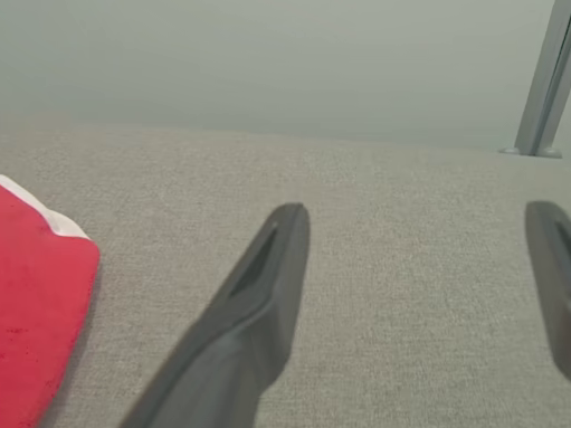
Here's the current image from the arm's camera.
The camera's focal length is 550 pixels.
**Please compute the straight-line distance between the spot at pixel <376, 77> and the spot at pixel <551, 38>. In centimeters, please.**
~24.5 cm

**Depth estimate for the spot at pixel <551, 38>, please. In centimeters, please.**
~66.9 cm

**How far off is the spot at pixel <237, 345> from the spot at pixel <278, 420>? In centimeters, please.**
~16.4 cm

**How far into the scene is the spot at pixel <376, 77>, counting from the camera? In centimeters, please.**
~71.4 cm

**How far away from the viewer does the spot at pixel <278, 420> sit? In centimeters, please.**
~22.8 cm

